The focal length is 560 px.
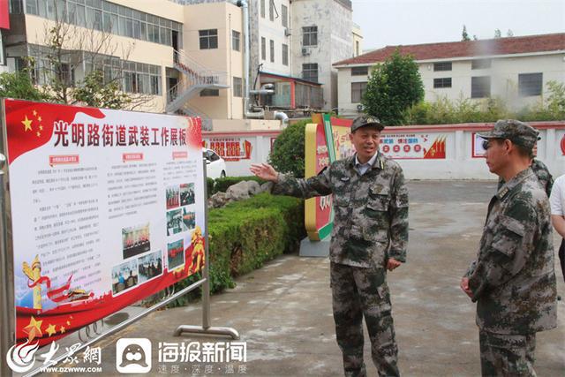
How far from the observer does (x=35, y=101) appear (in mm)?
2551

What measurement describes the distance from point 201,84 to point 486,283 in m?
32.5

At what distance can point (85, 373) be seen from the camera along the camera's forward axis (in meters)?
3.72

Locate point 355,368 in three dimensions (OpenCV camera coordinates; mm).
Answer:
(443, 1094, 3373)

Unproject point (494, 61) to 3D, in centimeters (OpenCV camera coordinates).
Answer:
(698, -418, 1825)

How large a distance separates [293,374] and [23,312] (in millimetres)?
1839

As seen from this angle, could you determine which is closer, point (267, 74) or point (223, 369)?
point (223, 369)

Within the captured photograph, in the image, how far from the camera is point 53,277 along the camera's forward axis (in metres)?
2.63

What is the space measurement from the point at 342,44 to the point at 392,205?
44130mm

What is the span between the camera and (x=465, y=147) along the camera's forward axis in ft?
60.8

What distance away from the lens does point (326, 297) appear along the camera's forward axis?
553cm

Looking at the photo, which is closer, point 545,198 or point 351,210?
point 545,198

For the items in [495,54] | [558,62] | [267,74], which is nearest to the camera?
[495,54]

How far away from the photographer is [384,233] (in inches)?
132

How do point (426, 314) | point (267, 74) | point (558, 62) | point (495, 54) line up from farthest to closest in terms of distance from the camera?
1. point (267, 74)
2. point (558, 62)
3. point (495, 54)
4. point (426, 314)

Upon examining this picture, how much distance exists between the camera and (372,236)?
331 centimetres

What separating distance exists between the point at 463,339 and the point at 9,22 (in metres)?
23.8

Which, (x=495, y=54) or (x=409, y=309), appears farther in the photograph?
(x=495, y=54)

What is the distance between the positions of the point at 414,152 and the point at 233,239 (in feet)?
46.4

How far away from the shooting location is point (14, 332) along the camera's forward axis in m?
2.44

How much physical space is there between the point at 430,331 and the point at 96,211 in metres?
2.86

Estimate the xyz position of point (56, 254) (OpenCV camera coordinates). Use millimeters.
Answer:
(-1074, 315, 2643)

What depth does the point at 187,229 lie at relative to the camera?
4.05 meters
